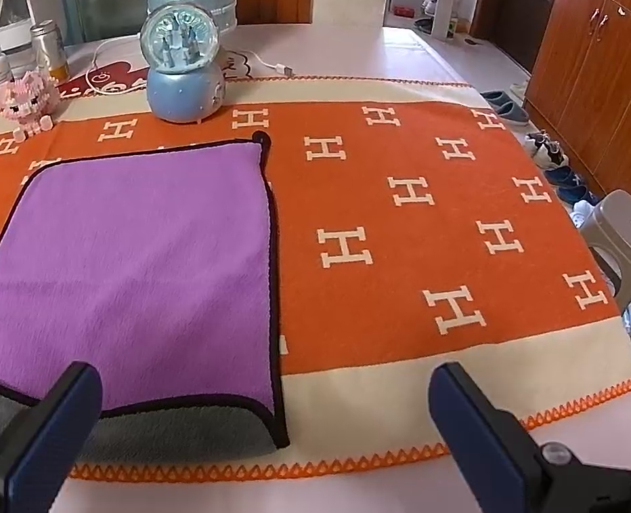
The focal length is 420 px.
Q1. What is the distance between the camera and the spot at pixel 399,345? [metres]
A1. 0.327 metres

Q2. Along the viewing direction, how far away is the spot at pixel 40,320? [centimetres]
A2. 29.6 centimetres

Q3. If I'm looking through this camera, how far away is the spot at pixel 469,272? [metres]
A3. 0.381 metres

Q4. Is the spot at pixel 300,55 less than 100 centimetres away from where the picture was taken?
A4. Yes

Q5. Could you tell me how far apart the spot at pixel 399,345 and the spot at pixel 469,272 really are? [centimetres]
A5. 11.1 centimetres

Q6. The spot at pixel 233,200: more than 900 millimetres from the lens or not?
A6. No

